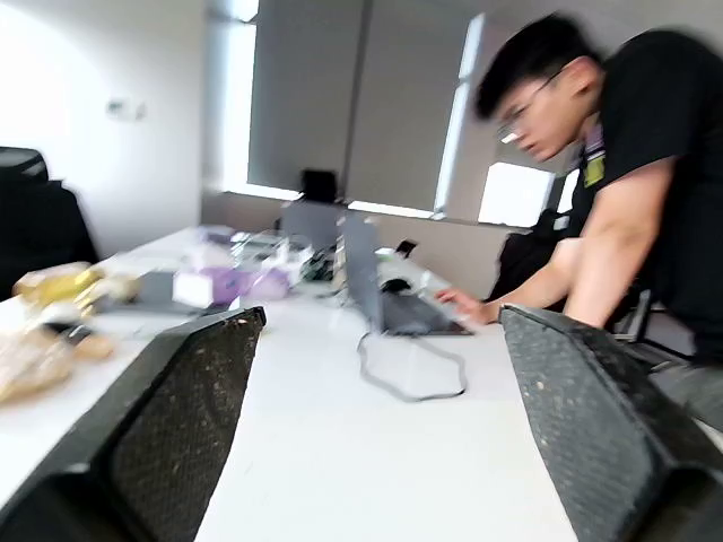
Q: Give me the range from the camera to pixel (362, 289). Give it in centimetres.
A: 76.5
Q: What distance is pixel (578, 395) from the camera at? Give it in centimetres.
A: 6.4
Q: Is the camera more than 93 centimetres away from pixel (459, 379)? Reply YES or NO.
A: NO.
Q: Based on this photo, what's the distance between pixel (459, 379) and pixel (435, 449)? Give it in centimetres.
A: 19.4
